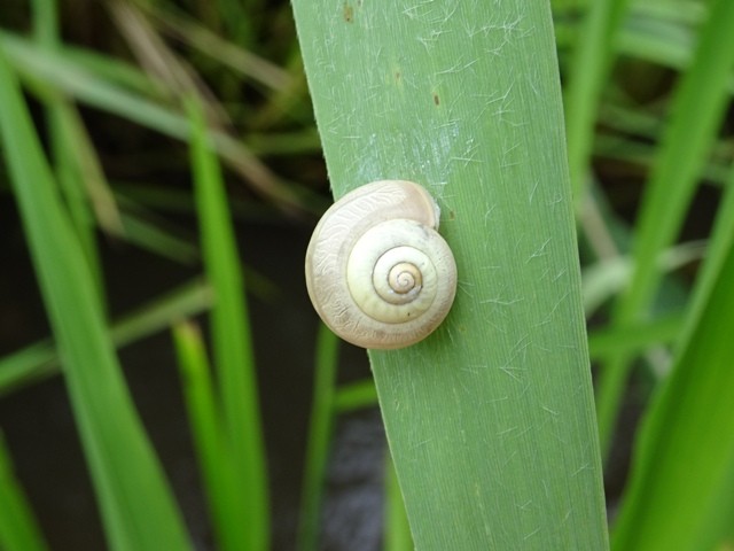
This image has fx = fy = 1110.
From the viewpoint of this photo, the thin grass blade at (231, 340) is 151 mm away.
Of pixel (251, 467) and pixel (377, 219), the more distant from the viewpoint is pixel (251, 467).
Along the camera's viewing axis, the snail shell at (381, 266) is 104 mm out.
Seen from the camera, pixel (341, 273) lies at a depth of 105 mm.
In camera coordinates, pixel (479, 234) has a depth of 98 mm.
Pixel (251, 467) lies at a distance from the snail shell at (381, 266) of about 62 mm.
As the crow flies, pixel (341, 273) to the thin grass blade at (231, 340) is 49 mm.
